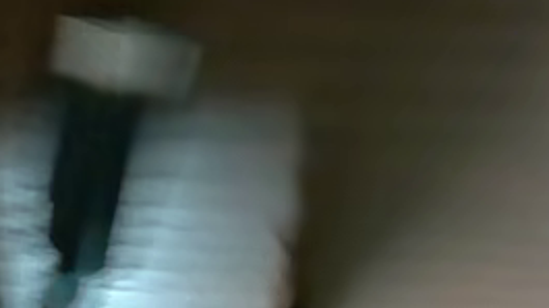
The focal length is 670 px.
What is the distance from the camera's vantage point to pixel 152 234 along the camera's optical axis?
0.277 ft

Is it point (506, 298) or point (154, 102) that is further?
point (506, 298)

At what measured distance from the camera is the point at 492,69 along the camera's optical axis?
0.080 m

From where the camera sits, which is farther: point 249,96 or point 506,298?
point 506,298

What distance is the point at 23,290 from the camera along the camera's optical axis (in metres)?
0.086

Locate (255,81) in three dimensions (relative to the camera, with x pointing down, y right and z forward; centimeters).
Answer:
(-0.8, -0.2, 7.5)

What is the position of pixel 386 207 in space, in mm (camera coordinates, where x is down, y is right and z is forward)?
(7, 13, 89)

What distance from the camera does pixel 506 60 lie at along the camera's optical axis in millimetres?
80

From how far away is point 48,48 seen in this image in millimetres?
67

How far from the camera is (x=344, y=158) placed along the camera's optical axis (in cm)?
8.3

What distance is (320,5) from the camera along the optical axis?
7.1 centimetres

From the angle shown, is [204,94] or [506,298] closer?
[204,94]

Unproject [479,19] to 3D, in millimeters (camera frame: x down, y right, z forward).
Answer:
(-14, 21, 76)

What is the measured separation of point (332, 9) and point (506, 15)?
0.018m

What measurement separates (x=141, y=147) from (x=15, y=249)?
0.073 ft

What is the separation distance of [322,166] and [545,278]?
3.9cm

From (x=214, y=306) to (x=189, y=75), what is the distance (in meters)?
0.036

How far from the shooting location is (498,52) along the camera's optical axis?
0.079 metres

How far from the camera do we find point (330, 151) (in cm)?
8.2

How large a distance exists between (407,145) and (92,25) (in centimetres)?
3.9
